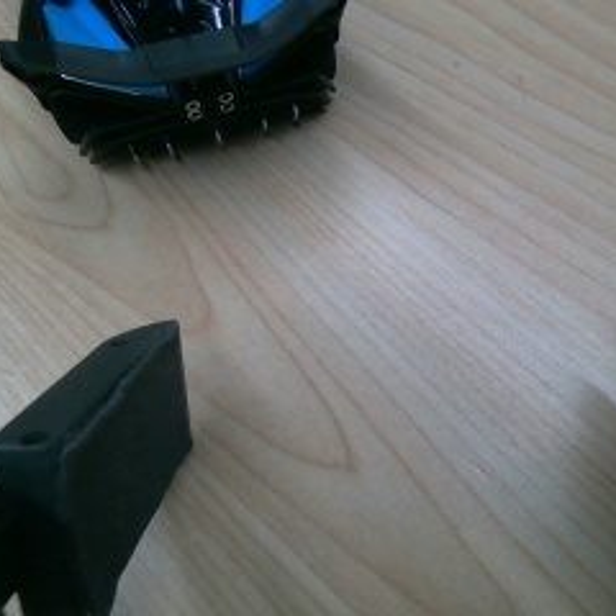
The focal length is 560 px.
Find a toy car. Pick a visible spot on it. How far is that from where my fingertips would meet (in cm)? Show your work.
Where the fingertips would meet: at (407, 340), depth ≈ 11.2 cm
Toy car: at (173, 70), depth ≈ 11.0 cm
Ahead = object depth - fingertip depth = 11.0 - 11.2 = -0.2 cm
Right of the fingertips ≈ -4.6 cm
Down from the fingertips ≈ -5.3 cm
Distance = √(ahead² + right² + down²) = √((-0.2)² + (-4.6)² + (-5.3)²) = 7.0 cm
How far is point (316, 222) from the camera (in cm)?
12.5
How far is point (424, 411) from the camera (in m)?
0.103
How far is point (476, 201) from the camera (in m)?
0.128
